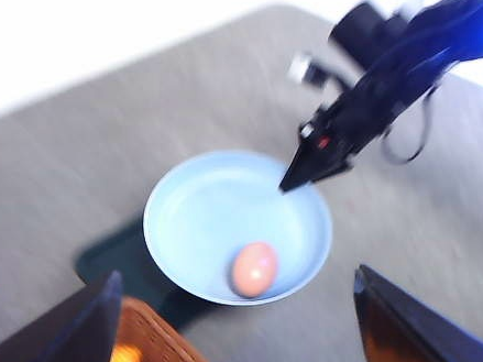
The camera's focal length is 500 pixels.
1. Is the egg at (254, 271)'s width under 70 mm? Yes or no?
Yes
